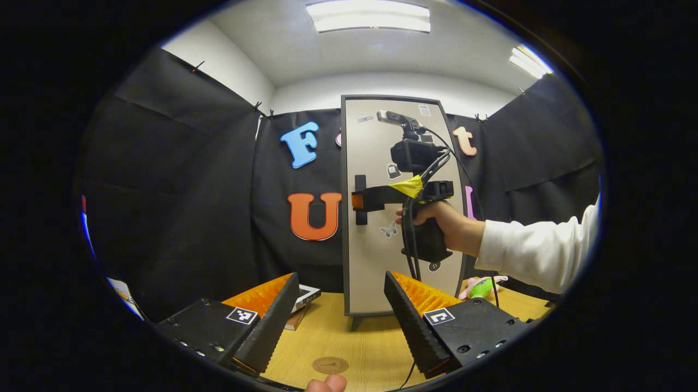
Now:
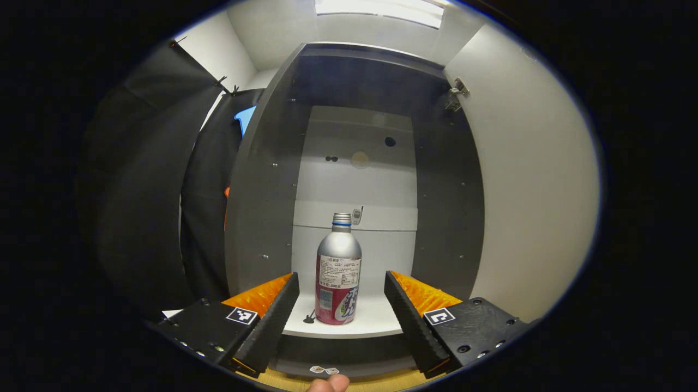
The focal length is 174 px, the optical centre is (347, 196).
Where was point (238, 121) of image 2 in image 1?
[284, 142]
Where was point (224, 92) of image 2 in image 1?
[262, 116]
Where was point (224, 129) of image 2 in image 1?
[274, 149]
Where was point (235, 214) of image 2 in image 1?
[346, 205]
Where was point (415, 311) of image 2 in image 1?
on the gripper
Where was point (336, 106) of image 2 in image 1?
hidden
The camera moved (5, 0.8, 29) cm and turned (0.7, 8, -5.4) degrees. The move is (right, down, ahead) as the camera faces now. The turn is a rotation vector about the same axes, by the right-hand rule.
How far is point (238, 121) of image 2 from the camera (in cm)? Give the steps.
Match in image 1: (284, 142)
Lens distortion: too large to triangulate
Depth by eye: about 68.9 cm
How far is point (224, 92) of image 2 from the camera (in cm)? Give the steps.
Match in image 1: (262, 116)
Lens distortion: too large to triangulate
Depth by eye: about 69.1 cm
